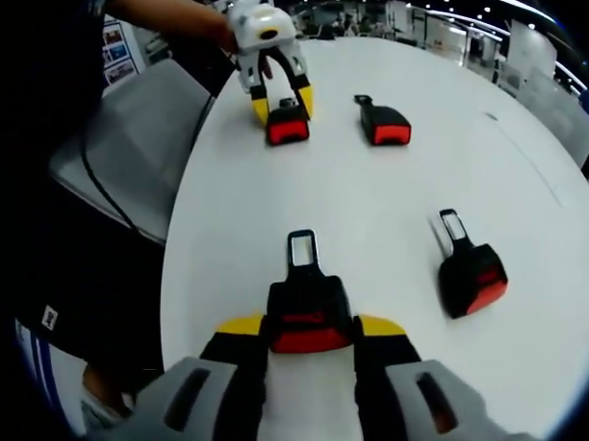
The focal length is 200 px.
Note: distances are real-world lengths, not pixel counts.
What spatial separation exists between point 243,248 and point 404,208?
145 millimetres

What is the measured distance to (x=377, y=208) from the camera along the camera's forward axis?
0.166m

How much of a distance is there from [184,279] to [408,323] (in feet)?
0.611

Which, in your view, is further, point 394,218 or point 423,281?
point 394,218

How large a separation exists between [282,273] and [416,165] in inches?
6.97

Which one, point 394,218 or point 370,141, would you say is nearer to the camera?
point 394,218

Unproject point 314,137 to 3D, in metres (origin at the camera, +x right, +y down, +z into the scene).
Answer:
(0.024, -0.103, 0.238)

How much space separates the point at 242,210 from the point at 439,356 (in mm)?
209

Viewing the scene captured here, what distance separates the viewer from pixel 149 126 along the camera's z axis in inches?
12.04

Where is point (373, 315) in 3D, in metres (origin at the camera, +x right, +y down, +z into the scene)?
(0.053, 0.064, 0.119)

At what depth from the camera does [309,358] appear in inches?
4.38

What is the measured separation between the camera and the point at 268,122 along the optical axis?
22.6cm

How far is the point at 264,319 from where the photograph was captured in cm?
10.1

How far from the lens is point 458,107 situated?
26.5cm

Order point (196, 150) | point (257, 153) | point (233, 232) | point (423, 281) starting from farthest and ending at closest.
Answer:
point (196, 150) > point (257, 153) > point (233, 232) > point (423, 281)

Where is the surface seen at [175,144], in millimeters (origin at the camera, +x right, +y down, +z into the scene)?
(-261, -167, 368)

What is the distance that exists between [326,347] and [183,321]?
4.73 inches

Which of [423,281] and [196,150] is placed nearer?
[423,281]

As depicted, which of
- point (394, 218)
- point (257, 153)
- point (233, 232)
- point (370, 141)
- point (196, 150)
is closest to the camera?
point (394, 218)

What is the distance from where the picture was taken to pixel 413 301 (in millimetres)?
118

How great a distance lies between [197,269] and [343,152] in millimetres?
191

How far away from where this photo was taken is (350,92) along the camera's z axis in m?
0.313

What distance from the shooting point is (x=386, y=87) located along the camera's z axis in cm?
32.0
